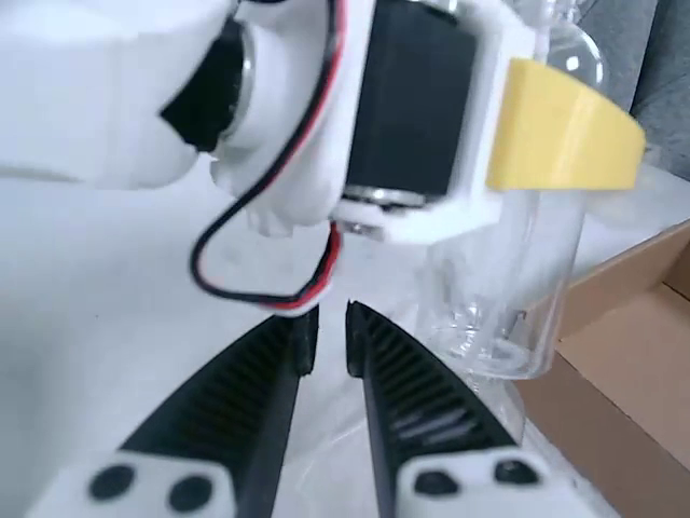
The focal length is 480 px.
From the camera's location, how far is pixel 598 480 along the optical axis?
21.4cm

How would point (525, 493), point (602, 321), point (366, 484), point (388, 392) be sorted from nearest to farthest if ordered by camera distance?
point (525, 493), point (388, 392), point (366, 484), point (602, 321)

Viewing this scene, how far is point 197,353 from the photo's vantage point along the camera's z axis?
0.256 metres

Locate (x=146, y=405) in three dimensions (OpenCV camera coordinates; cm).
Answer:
(-9.9, 6.9, 23.3)

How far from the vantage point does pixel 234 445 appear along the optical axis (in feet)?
0.282

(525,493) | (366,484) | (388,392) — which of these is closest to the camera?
(525,493)

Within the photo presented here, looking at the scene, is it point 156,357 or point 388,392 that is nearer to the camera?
point 388,392

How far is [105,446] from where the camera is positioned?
0.218 meters

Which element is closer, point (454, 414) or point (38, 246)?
point (454, 414)

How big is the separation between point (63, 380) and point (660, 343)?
0.329m

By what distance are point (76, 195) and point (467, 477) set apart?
14.34 inches

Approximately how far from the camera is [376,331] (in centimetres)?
12.3

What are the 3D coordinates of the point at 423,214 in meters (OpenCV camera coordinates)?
(0.013, -0.008, 0.090)

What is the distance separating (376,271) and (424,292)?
0.110 ft

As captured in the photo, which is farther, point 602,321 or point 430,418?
point 602,321

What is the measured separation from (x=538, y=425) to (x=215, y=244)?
0.723 feet

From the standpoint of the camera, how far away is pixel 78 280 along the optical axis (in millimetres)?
292

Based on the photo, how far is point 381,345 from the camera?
4.58 inches

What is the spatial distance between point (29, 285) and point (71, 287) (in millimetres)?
25

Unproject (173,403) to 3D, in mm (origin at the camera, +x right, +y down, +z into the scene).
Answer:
(-35, 27, 93)

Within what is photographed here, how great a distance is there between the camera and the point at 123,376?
0.799 feet

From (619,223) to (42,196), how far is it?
0.444 metres

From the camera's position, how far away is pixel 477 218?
3.71 inches
